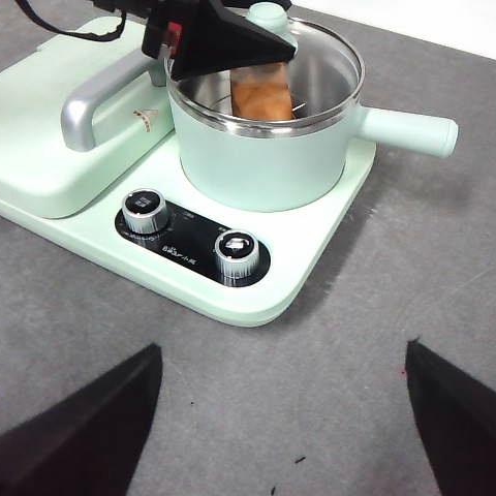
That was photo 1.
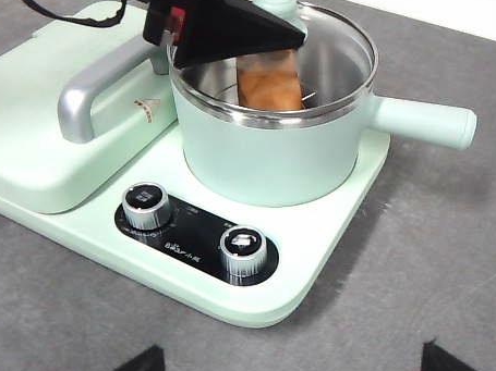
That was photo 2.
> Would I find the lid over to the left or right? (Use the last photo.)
right
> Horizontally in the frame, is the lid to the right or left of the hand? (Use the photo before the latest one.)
right
